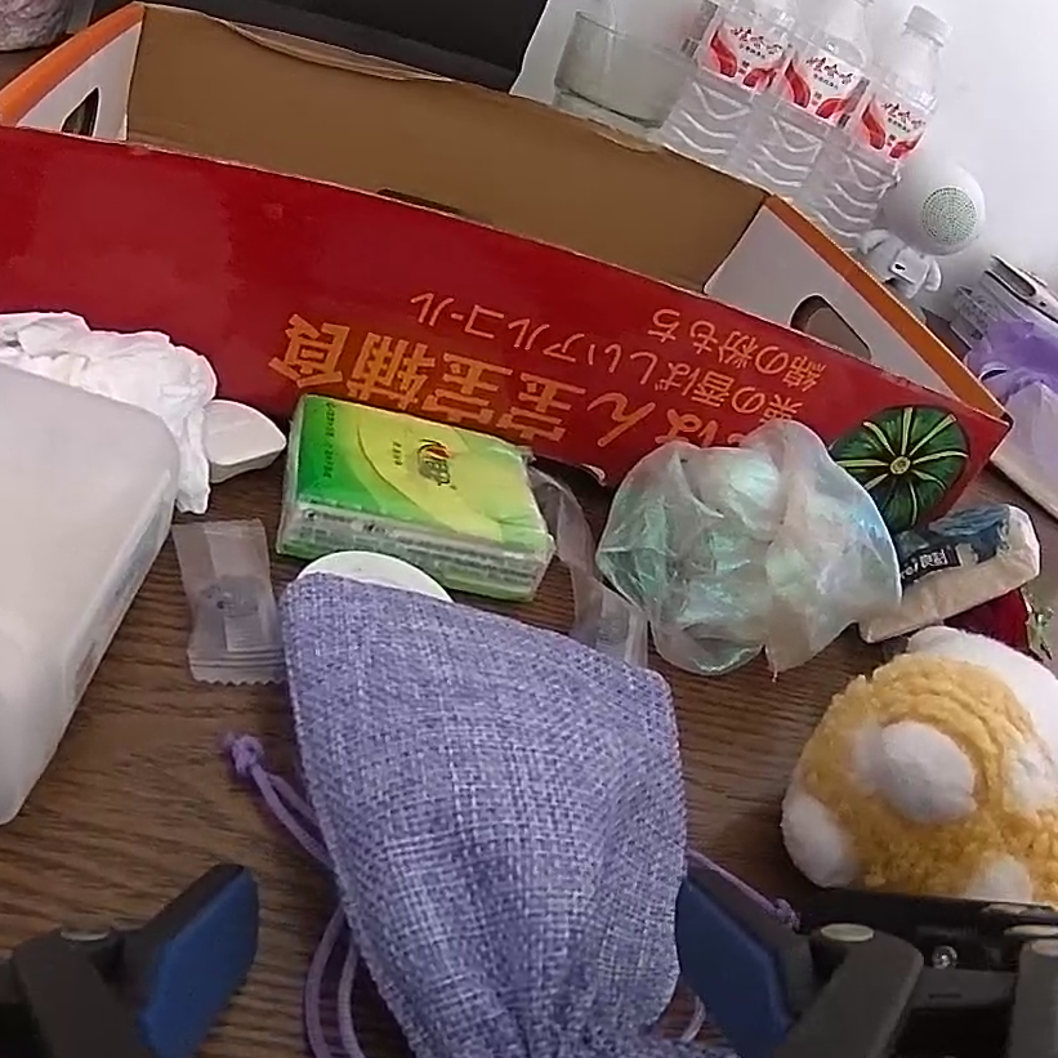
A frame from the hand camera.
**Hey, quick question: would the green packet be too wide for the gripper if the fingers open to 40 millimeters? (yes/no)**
yes

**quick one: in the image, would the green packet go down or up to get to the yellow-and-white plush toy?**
down

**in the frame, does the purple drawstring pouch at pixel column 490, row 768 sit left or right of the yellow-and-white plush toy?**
left

